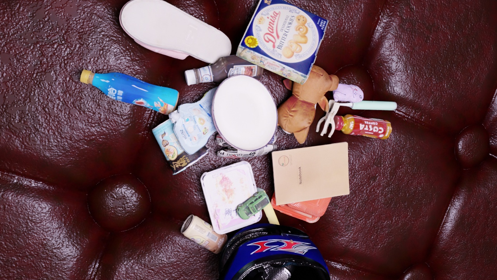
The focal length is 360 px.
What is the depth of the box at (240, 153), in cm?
94.0
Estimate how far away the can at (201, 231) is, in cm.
94.2
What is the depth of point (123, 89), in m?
0.81
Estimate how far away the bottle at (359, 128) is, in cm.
102.4
